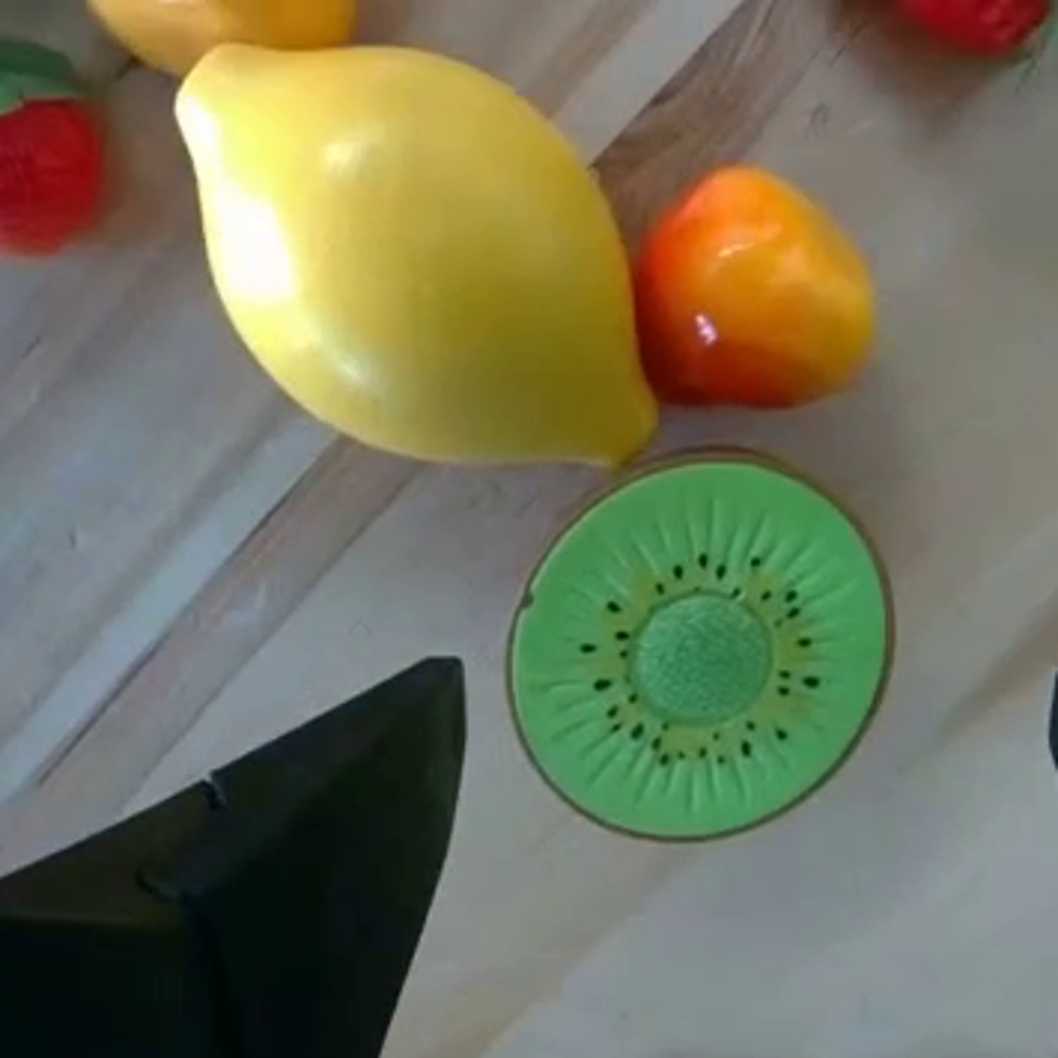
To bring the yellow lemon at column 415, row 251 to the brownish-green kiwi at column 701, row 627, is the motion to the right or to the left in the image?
Right
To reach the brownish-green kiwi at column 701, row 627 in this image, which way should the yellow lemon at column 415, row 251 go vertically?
Down
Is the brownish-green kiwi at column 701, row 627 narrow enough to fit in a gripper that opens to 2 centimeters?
No
